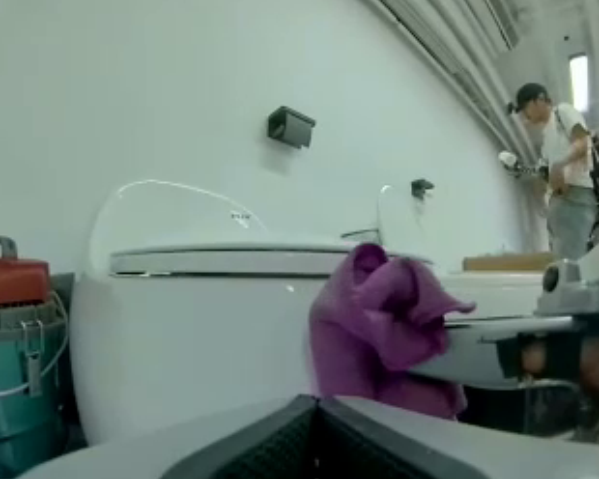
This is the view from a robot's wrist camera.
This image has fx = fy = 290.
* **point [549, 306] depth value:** 14.7 centimeters
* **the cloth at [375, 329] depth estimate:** 14.4 centimeters
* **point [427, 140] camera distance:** 216.1 centimeters
